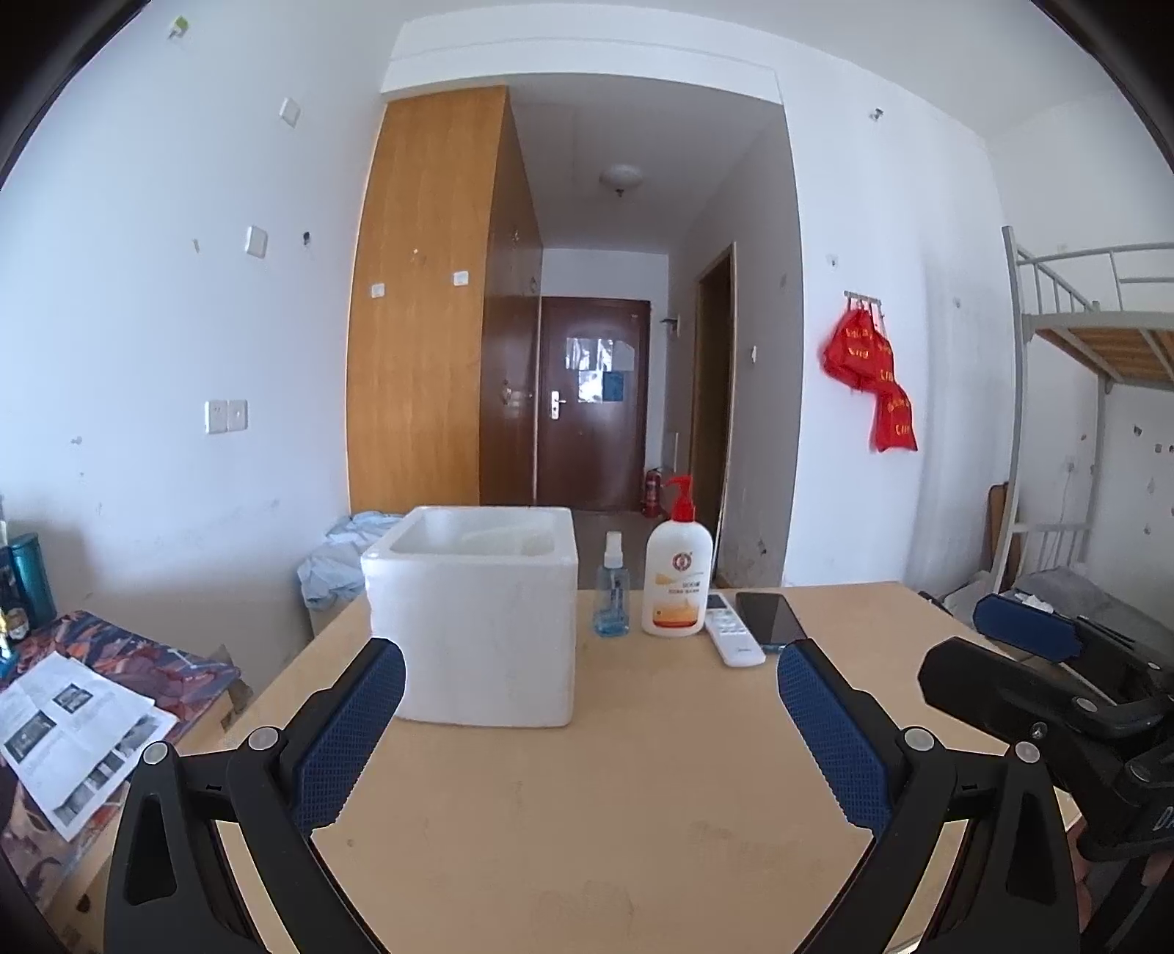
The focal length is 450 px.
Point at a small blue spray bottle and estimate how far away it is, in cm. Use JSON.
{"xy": [613, 581], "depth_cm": 53.5}
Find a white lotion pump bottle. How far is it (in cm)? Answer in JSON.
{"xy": [679, 568], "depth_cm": 51.9}
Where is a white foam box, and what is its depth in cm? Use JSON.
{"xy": [470, 588], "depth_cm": 33.2}
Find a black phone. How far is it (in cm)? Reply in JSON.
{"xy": [768, 614], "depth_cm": 57.2}
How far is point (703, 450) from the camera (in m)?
3.124
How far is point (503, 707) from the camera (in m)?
0.361
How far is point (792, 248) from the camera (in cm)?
156.1
